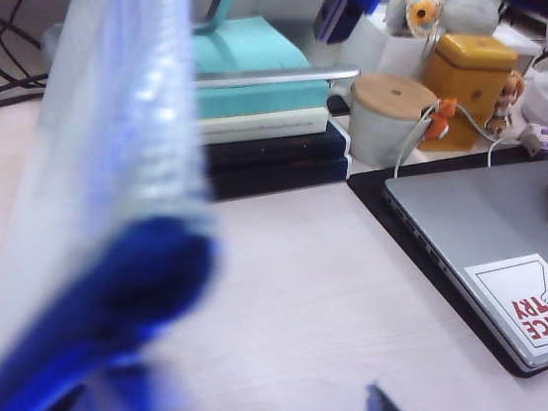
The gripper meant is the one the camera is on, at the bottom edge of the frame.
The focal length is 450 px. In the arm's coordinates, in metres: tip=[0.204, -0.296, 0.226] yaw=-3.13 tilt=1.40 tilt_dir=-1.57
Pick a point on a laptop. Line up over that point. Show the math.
Laptop: at (489, 239)
Where the gripper would land: below the image
Offset right in the image ≈ 0.240 m
Offset up in the image ≈ 0.287 m
Image right, in the arm's axes = (cos(yaw), sin(yaw)) = (cos(-3.13), sin(-3.13)) = (-1.000, -0.012)
Image up, in the arm's axes = (-sin(yaw), cos(yaw)) = (0.012, -1.000)
Move = offset right × image right + offset up × image up = 0.240 × (-1.000, -0.012) + 0.287 × (0.012, -1.000) = (-0.237, -0.290) m
Goal = tip + move = (0.204, -0.296) + (-0.237, -0.290) = (-0.033, -0.586) m
Length of the move = √((-0.237)² + (-0.290)²) = 0.375 m
Lined up already (within 0.02 m)? 0.375 ≥ 0.02, so no
